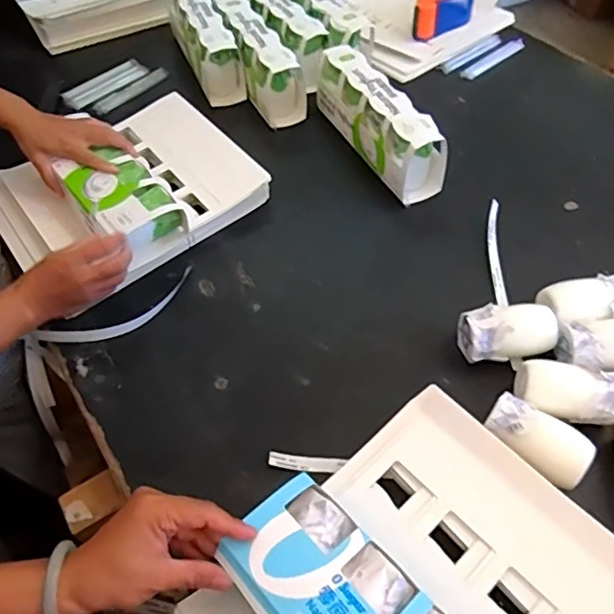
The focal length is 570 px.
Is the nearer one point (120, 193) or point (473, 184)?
point (120, 193)

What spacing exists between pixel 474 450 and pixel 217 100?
0.702 meters

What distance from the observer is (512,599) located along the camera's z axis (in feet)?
1.549

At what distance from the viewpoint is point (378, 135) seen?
0.784 meters

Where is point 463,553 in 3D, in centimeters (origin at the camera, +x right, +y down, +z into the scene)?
(13.6, 21.4, 49.3)

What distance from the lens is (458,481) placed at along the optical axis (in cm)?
52.3

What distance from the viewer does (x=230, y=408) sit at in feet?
1.999

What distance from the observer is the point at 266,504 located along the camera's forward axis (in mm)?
455

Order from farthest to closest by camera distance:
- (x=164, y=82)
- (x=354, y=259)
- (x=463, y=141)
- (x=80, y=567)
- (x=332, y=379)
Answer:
(x=164, y=82) → (x=463, y=141) → (x=354, y=259) → (x=332, y=379) → (x=80, y=567)

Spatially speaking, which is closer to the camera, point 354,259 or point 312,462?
point 312,462

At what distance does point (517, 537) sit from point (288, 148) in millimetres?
621

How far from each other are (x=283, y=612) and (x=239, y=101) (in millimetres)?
777

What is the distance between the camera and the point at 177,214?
0.682m

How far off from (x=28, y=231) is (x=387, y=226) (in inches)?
19.79

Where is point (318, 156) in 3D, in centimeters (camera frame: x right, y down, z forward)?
(1.7, -22.8, 86.1)

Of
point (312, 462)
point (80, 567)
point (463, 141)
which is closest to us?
point (80, 567)

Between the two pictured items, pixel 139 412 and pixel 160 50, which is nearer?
pixel 139 412

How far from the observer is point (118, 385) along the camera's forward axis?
0.624 meters

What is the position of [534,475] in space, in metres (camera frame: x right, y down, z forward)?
(0.206, 0.153, 0.515)

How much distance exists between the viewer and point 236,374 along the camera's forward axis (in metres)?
0.633

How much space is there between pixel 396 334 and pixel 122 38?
812 millimetres

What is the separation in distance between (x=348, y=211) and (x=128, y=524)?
1.676ft

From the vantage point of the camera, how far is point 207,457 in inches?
22.80
